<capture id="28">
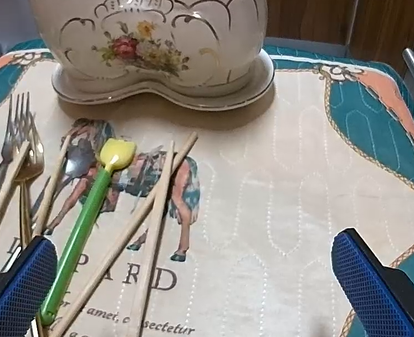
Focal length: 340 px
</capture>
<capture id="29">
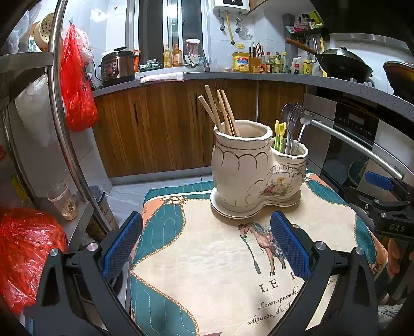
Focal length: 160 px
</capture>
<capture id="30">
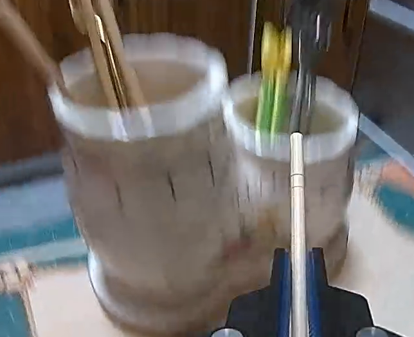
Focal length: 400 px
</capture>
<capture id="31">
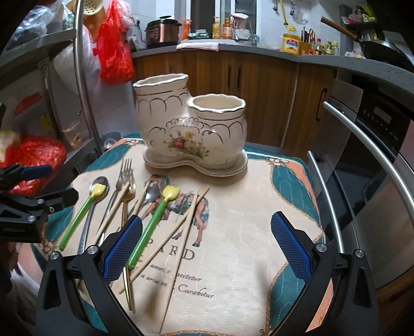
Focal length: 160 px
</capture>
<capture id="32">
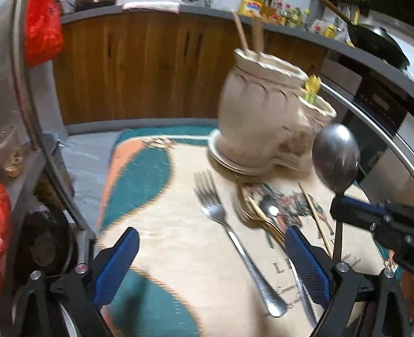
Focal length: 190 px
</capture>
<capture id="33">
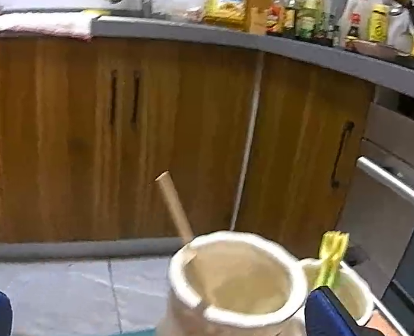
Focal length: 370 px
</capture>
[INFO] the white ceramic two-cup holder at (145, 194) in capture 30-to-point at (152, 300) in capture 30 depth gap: 5.7 centimeters
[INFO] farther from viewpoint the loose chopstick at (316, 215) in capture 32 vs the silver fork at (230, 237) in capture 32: The loose chopstick
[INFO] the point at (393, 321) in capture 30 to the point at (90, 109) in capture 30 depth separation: 3.9 centimeters
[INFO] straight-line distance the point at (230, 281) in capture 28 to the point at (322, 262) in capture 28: 5.3 centimeters
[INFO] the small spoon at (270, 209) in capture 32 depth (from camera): 21.8 centimeters
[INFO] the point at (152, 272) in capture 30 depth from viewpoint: 19.6 centimeters
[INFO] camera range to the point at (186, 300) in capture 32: 13.1 centimeters
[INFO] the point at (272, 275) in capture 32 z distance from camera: 15.9 centimeters
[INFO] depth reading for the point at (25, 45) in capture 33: 83.4 centimeters
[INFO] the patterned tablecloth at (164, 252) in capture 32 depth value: 16.0 centimeters
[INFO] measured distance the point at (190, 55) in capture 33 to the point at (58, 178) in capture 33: 52.4 centimeters
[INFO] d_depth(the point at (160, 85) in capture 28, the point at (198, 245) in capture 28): 6.1 centimeters
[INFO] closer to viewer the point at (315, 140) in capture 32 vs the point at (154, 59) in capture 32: The point at (315, 140) in capture 32
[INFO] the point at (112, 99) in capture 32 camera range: 93.0 centimeters
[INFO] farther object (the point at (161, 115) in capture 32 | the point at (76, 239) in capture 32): The point at (161, 115) in capture 32
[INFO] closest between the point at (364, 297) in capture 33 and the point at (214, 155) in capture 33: The point at (364, 297) in capture 33
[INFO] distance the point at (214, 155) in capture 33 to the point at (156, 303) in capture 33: 49.9 centimeters
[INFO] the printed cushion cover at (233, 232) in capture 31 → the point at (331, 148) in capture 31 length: 47.6 centimeters
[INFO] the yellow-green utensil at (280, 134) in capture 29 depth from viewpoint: 27.0 centimeters
